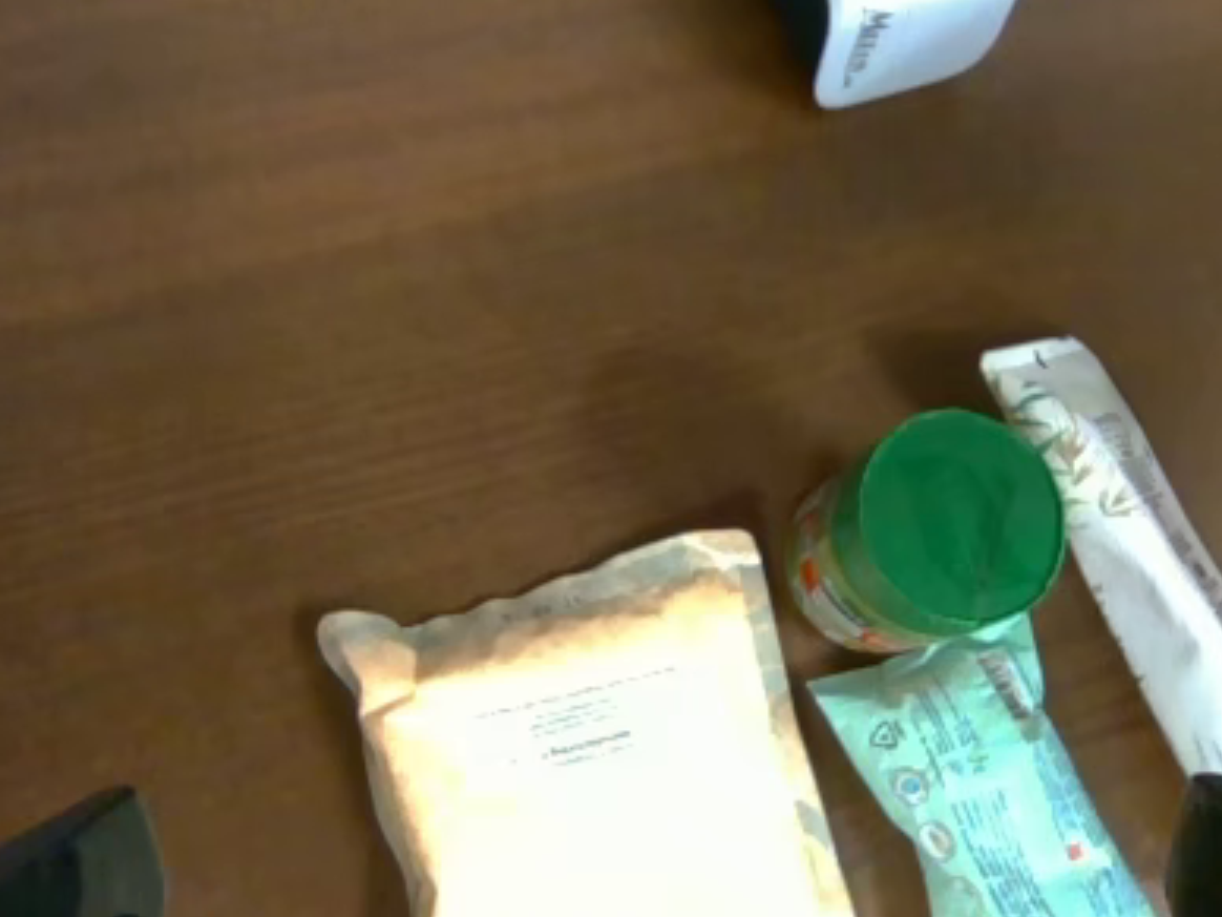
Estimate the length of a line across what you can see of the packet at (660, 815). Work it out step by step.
True size ~ 13.3 cm
Endpoints: (403, 873), (812, 781)
Size in pixels = sqrt((812 - 403)**2 + (873 - 781)**2) = 419 px
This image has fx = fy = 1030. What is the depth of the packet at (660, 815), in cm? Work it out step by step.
Depth = focal length * true size / size in pixels = 1030 * 13.3 / 419 = 32.7 cm
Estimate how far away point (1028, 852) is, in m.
0.328
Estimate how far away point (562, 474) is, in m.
0.372
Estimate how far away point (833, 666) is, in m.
0.370
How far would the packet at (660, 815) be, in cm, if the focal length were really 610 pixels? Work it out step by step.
Depth = focal length * true size / size in pixels = 610 * 13.3 / 419 = 19.4 cm
